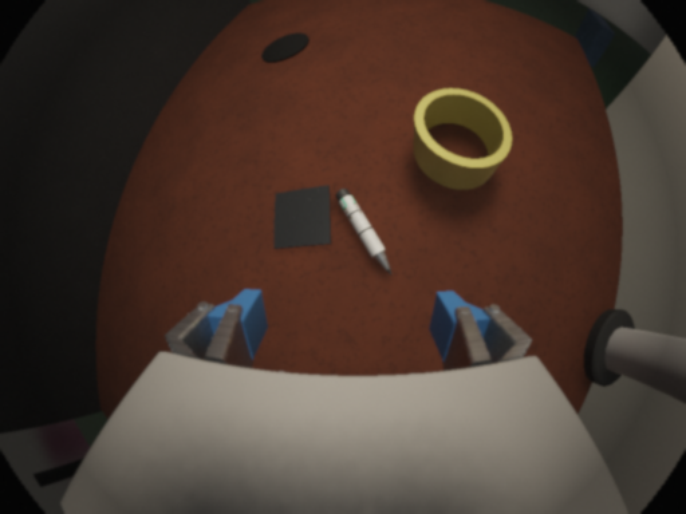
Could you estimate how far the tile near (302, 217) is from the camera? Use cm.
Depth: 24 centimetres.

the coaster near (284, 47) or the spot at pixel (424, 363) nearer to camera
I'd say the spot at pixel (424, 363).

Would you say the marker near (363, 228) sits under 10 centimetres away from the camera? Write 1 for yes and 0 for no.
0

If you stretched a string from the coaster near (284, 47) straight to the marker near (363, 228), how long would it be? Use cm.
Looks like 36 centimetres.

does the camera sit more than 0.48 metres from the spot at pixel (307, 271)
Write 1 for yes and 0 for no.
0

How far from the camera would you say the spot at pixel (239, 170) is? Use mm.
I'd say 276 millimetres.

